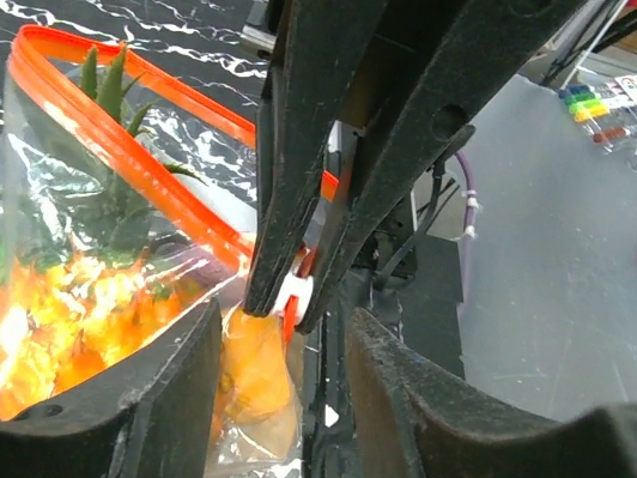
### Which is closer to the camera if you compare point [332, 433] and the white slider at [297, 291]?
The white slider at [297, 291]

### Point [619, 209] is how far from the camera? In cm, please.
60.0 cm

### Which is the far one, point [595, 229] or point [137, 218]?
Point [595, 229]

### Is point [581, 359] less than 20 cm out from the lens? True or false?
False

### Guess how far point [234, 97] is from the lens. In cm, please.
50.5 cm

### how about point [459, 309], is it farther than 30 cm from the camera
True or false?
True

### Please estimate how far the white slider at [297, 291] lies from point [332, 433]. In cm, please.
24.3 cm

